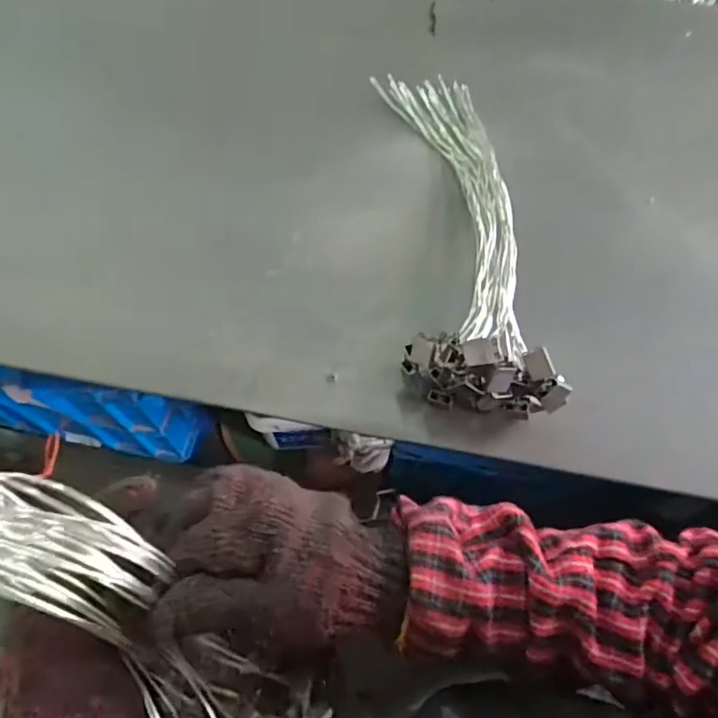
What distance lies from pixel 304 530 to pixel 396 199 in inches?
26.52

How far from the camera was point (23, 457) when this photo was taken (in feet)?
4.742

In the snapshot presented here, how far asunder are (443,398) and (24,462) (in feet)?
4.085

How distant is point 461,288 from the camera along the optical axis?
78.5 centimetres

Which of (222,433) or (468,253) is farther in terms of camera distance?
(222,433)

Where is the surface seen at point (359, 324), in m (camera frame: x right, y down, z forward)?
(0.001, -0.049, 0.797)

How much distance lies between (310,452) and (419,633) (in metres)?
1.166

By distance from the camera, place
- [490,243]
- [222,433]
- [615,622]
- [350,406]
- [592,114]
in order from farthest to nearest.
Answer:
[222,433]
[592,114]
[490,243]
[350,406]
[615,622]

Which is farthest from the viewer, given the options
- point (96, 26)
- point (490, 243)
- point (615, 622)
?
point (96, 26)

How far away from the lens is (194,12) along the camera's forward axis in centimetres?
125.9

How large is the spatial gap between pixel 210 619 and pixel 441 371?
421 millimetres

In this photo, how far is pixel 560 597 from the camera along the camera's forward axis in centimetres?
28.4

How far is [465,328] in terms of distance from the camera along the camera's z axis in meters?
0.680

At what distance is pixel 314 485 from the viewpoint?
4.660 ft

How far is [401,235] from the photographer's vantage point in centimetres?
84.3

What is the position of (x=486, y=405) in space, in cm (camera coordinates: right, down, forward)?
(14.9, 5.5, 67.0)

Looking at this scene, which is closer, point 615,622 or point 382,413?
point 615,622

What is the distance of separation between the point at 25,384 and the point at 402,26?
3.114 feet

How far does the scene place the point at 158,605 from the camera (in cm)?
26.7

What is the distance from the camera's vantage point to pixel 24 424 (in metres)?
1.110

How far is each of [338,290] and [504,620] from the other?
0.586m

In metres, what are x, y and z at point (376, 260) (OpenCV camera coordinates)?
(0.026, -0.145, 0.838)

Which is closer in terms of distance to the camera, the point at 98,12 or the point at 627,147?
the point at 627,147
